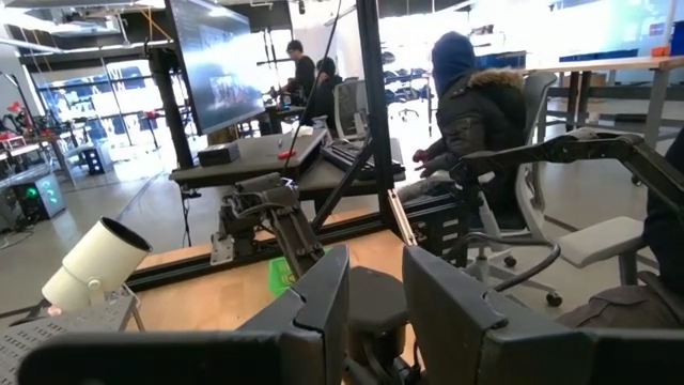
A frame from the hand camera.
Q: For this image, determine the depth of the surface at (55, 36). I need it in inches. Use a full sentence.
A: The camera is separated from the surface at (55, 36) by 175.1 in.
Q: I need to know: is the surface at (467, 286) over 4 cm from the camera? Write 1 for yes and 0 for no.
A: 1
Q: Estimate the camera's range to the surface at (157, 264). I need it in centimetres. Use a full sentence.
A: Looking through the camera, the surface at (157, 264) is about 83.3 cm away.
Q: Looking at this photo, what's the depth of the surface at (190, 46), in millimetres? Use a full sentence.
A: The distance between the lens and the surface at (190, 46) is 1065 mm.
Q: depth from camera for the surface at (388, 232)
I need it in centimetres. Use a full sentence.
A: The surface at (388, 232) appears at a camera distance of 87.1 cm.
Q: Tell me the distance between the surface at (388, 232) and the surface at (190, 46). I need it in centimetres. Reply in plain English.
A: Straight-line distance, the surface at (388, 232) to the surface at (190, 46): 83.0 cm.
